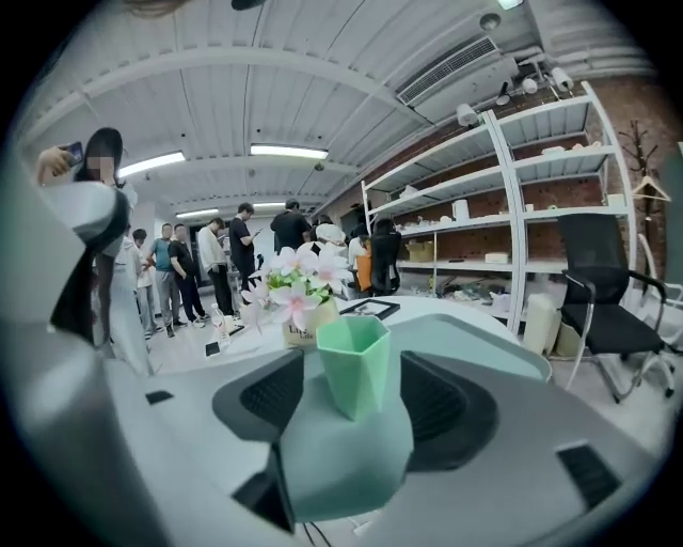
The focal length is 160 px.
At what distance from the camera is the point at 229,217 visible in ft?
17.450

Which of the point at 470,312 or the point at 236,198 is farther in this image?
the point at 236,198

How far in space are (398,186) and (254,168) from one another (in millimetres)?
2979

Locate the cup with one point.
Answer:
(355,361)

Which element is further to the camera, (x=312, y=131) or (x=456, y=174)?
(x=312, y=131)

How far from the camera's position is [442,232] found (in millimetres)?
2203

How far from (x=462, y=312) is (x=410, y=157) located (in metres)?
3.170

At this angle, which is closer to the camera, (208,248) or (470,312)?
(470,312)

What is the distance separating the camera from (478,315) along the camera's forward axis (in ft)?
1.024

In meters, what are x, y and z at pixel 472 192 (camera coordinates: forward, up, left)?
(1.659, 1.046, -1.673)

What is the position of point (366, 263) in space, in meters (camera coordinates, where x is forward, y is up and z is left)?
(1.862, 0.106, -0.254)

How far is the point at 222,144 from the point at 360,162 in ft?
10.017

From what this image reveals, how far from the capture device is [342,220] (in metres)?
4.089

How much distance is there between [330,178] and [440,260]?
12.639ft

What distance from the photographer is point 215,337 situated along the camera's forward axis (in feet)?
3.080

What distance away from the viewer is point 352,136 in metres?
2.526

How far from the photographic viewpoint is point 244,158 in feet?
8.221

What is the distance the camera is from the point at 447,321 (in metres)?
0.316
